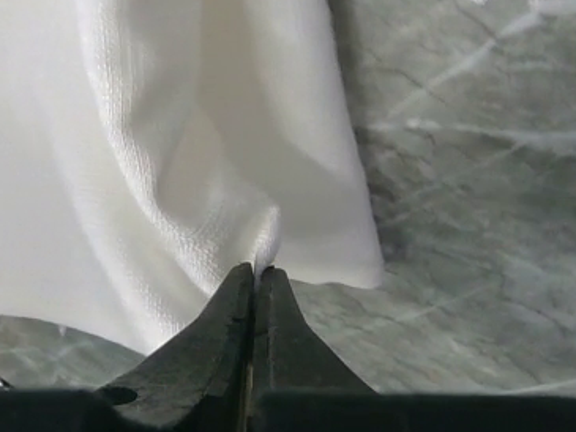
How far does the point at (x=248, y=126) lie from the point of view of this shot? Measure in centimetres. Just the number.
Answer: 17.0
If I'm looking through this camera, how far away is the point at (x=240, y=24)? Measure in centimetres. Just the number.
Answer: 16.3
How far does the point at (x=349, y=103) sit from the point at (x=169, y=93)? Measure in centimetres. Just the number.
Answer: 4.9
